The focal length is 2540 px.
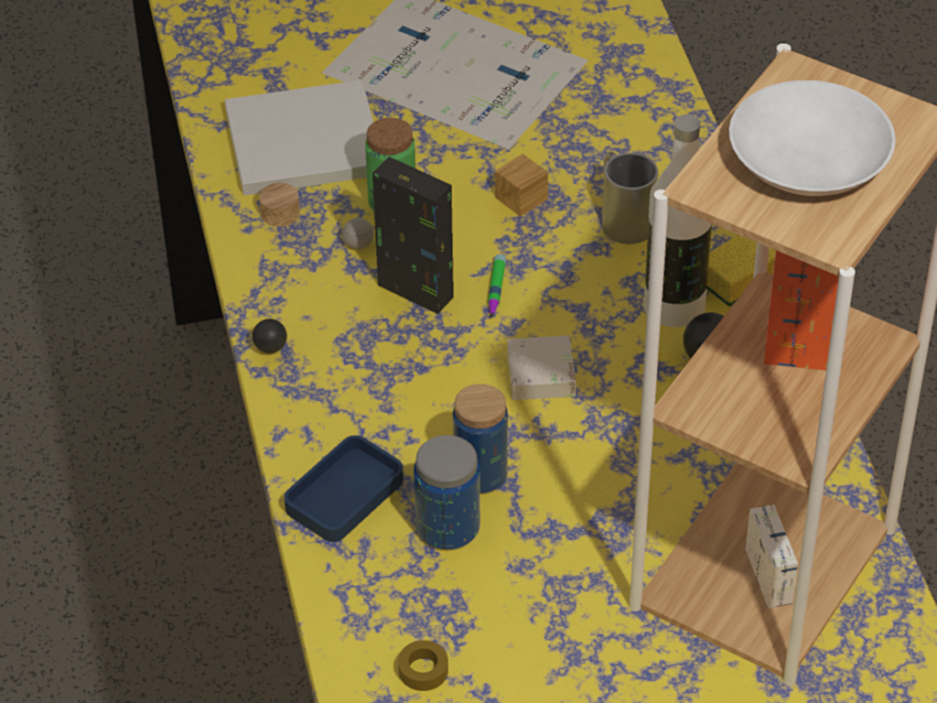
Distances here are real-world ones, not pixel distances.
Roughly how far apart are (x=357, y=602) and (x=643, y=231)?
0.670m

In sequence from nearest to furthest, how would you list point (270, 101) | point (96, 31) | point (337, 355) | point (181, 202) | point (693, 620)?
point (693, 620), point (337, 355), point (270, 101), point (181, 202), point (96, 31)

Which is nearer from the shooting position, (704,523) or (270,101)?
(704,523)

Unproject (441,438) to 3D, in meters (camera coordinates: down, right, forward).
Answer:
(0.097, -0.030, 2.840)

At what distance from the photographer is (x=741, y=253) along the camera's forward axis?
3155 mm

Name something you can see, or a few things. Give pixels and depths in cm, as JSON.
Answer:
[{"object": "bowl", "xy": [812, 137], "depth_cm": 241.8}, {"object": "ball", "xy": [269, 336], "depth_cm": 306.9}]

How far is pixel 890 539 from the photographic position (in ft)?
9.489

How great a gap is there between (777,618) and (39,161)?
7.512ft

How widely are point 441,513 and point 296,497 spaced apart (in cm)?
19.8

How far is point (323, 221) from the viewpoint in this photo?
10.685 ft

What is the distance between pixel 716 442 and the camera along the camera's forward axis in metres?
2.571

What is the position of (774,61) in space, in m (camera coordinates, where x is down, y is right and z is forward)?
(-0.285, 0.301, 2.500)

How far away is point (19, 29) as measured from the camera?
4948mm

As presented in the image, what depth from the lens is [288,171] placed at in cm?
329.1

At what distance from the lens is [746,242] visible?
10.393 ft

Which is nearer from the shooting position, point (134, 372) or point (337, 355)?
point (337, 355)

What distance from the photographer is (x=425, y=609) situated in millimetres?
2830

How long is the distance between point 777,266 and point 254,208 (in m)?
0.945
